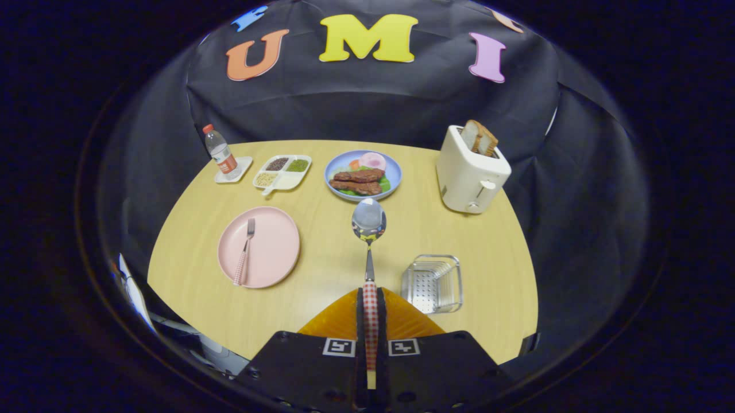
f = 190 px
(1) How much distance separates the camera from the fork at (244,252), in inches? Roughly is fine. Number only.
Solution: 12
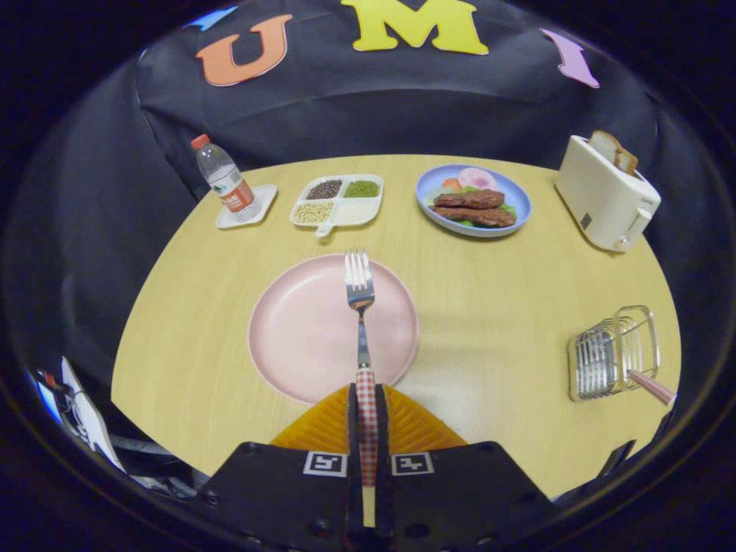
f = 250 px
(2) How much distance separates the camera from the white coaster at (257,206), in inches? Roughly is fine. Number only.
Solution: 18
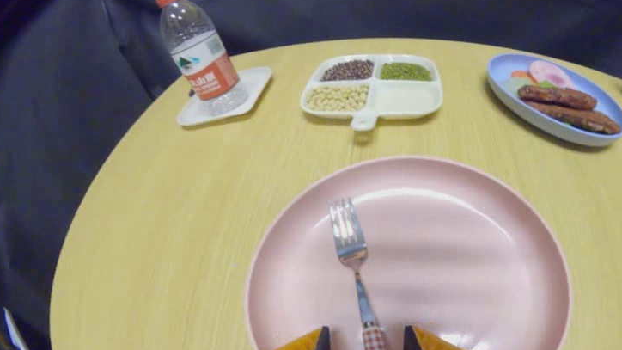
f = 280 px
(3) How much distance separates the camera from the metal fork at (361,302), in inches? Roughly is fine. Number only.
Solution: 6
